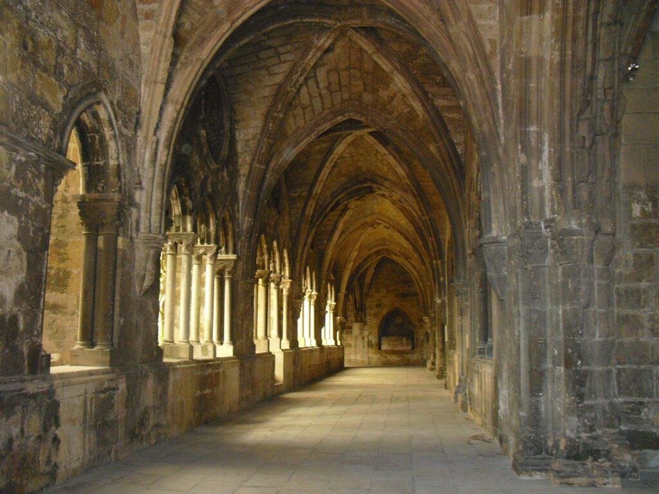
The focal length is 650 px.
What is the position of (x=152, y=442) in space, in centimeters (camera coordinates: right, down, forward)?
(-196, 217, 723)

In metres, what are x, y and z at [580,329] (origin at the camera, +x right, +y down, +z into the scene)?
(2.10, 0.68, 5.45)

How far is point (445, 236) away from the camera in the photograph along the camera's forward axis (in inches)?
610

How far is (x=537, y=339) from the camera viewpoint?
562 centimetres

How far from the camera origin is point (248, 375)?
451 inches

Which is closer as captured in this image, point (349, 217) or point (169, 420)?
point (169, 420)

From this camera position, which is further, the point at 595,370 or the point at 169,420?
the point at 169,420

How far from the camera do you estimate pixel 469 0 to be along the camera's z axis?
6793 millimetres

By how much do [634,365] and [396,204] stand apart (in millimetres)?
13392

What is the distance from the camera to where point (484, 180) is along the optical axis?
696 cm

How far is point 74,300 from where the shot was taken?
24.6 feet

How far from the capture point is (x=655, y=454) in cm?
560

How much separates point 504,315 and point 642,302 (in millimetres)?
1252

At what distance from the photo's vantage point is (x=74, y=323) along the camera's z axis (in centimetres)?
748

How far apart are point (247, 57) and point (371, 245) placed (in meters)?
16.6

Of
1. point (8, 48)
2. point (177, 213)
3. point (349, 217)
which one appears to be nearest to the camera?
point (8, 48)

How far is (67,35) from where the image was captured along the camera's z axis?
5.64 metres

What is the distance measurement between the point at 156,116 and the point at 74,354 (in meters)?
2.75

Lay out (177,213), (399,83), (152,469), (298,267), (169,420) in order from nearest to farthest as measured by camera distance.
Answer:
(152,469)
(169,420)
(177,213)
(399,83)
(298,267)

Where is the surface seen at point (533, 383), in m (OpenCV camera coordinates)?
(1.75, 1.16, 5.58)

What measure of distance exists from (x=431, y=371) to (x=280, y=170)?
13.5m

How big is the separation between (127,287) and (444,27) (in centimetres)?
452

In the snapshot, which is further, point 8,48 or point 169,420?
point 169,420
